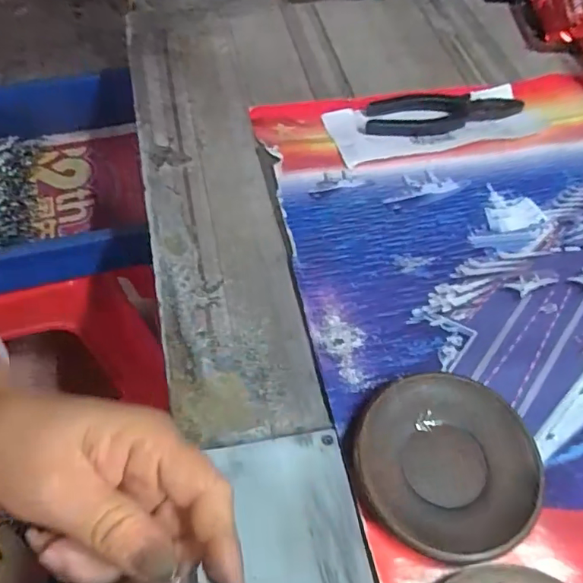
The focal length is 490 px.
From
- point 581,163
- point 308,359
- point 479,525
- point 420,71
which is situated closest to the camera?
point 479,525

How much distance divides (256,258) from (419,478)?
0.673ft

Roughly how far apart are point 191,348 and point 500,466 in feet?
0.714

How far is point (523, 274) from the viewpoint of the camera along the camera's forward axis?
0.394 m

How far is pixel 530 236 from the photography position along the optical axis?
1.384 feet

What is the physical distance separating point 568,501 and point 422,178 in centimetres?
29.2

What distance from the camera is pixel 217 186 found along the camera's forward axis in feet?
1.479

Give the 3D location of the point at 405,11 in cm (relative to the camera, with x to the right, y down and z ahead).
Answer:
(13.9, -33.5, 62.6)

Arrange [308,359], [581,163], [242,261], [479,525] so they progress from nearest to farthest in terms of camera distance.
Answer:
[479,525] → [308,359] → [242,261] → [581,163]

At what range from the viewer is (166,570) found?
180 millimetres

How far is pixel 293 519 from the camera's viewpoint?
27.4 centimetres

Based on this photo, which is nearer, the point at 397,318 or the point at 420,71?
the point at 397,318

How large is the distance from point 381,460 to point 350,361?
0.074m

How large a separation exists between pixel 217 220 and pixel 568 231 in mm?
304

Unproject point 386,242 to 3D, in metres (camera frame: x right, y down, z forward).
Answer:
(0.079, -0.039, 0.412)

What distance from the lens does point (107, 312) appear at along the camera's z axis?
61.3cm

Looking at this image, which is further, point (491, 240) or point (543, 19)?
point (543, 19)

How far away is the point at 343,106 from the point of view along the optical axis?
0.513 metres

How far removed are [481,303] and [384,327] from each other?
0.082m

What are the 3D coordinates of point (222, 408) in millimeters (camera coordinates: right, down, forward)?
(-45, 78, 321)

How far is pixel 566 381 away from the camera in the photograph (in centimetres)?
33.9

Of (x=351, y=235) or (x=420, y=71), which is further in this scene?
(x=420, y=71)

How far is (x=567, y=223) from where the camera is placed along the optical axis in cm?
43.3
